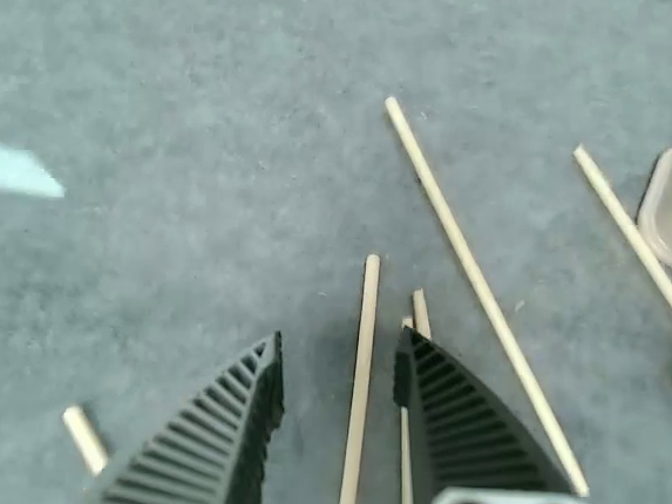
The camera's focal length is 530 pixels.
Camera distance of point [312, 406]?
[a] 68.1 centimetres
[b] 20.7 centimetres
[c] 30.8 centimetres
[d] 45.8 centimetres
[b]
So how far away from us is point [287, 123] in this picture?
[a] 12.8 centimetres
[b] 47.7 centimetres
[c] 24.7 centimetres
[c]
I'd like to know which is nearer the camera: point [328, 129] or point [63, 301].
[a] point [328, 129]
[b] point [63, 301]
[b]
